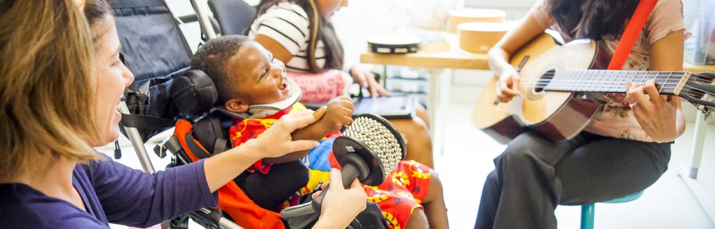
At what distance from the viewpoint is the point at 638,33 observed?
135 cm

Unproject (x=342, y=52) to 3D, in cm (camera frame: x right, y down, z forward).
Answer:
(-6, -25, 207)

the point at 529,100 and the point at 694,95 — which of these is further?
the point at 529,100

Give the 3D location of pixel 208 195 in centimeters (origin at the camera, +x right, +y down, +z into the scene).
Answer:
(-34, 18, 114)

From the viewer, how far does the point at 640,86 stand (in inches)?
46.8

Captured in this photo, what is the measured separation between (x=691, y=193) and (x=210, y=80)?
228 cm

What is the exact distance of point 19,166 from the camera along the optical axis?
28.0 inches

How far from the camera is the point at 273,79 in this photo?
1437 mm

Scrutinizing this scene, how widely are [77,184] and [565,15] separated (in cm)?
142

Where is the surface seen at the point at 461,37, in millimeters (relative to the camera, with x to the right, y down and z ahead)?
(424, -317, 2078)

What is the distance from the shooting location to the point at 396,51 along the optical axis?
2020 mm

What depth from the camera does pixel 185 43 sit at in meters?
1.62

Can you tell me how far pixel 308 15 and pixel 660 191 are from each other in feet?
6.14

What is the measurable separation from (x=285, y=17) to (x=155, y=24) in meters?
0.44

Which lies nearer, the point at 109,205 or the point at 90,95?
the point at 90,95

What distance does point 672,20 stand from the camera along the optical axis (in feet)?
4.32

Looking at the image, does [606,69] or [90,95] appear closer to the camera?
[90,95]

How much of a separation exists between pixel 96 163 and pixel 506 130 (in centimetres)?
122

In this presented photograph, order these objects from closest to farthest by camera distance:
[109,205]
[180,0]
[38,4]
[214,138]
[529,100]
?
[38,4] → [109,205] → [214,138] → [529,100] → [180,0]

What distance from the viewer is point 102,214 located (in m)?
0.93

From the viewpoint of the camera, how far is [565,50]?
1.61 meters

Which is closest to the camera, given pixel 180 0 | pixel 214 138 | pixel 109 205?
pixel 109 205

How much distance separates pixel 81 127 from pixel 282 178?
22.1 inches
